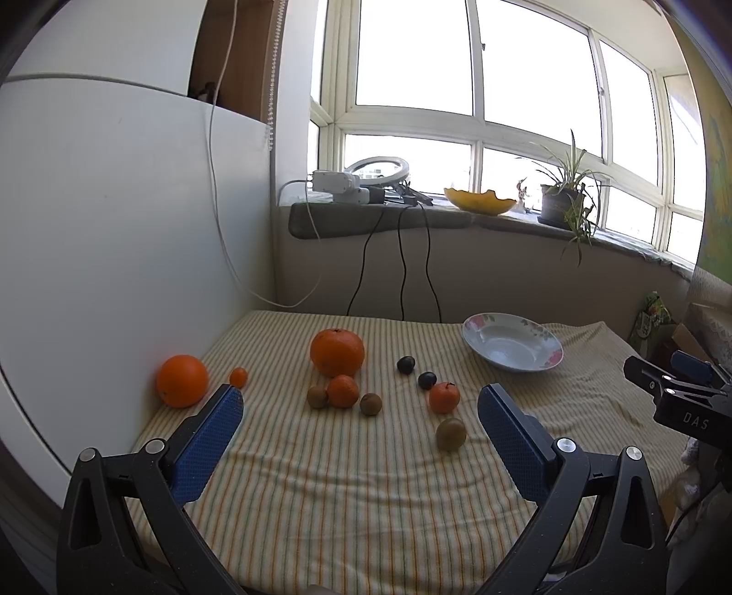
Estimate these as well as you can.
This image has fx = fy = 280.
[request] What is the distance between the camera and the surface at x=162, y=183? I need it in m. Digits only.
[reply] 0.256
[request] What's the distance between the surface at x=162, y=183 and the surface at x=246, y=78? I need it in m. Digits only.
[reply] 0.433
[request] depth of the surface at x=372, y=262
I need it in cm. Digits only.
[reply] 62.3
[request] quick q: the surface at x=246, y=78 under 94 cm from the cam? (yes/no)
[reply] Yes
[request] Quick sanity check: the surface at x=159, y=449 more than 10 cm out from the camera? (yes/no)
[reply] No
